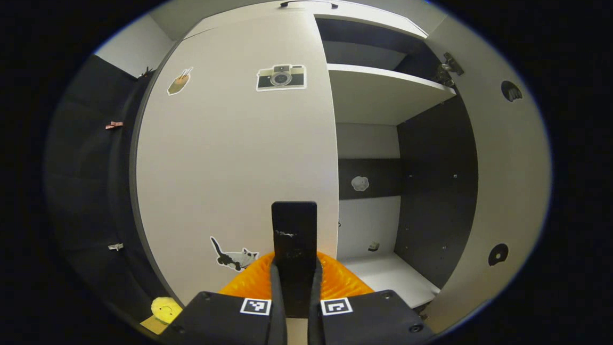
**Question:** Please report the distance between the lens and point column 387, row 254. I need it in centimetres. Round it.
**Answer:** 45

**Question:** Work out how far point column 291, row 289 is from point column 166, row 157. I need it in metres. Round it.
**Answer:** 0.20

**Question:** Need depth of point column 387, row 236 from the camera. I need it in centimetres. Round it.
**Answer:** 46

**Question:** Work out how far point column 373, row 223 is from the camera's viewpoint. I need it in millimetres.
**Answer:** 456

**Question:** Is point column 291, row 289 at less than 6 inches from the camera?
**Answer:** yes

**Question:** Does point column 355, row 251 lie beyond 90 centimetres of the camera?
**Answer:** no

